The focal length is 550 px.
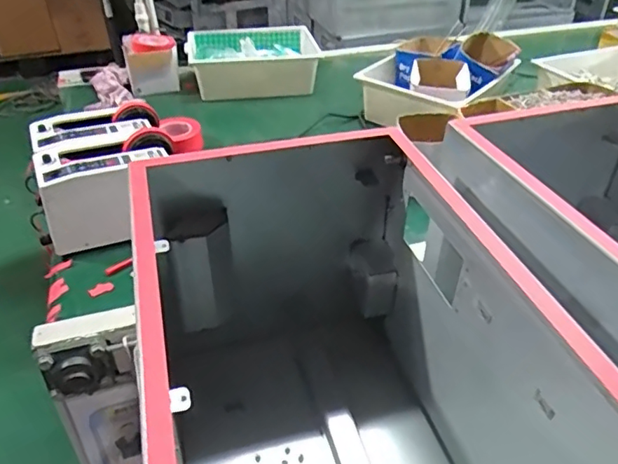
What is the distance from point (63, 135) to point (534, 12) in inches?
80.30

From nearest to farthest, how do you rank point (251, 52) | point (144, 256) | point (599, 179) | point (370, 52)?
point (144, 256)
point (599, 179)
point (251, 52)
point (370, 52)

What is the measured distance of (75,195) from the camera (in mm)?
907

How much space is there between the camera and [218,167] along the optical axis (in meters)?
0.593

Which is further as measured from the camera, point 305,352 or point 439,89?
point 439,89

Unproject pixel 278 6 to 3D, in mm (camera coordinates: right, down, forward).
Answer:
(-153, -1129, 2740)

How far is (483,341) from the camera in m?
0.522

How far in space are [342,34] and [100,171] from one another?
1489mm

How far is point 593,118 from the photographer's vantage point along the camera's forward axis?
0.783 m

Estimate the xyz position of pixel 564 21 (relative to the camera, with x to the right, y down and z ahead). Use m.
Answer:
(1.075, -0.886, 2.301)

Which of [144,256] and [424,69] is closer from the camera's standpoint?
[144,256]

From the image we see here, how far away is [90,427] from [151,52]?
0.994 meters

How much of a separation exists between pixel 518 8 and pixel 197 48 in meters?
1.466

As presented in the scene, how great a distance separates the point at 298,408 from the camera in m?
0.730

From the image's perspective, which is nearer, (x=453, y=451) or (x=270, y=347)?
(x=453, y=451)

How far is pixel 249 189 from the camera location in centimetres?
64.3

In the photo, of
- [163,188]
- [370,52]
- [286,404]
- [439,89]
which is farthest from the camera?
[370,52]

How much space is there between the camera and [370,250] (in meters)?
0.742

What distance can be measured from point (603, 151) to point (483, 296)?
0.445 metres

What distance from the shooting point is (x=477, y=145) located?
595 mm

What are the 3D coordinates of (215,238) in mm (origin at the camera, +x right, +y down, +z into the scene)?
(-107, 8, 627)

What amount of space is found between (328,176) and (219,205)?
0.459 ft

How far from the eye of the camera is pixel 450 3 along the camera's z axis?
2.064m
